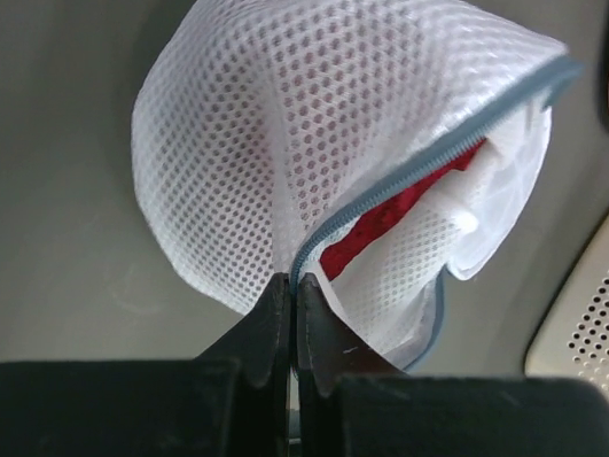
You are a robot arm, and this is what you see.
- Find the depth of point (131,318). Use inches. Just the number.
= 8.5
- Find the depth of point (553,279). Use inches. Just the number.
= 18.5
- Find the depth of point (584,238). Use inches. Just the number.
= 18.8
- Find the depth of point (240,162). Use inches. Just the number.
= 6.1
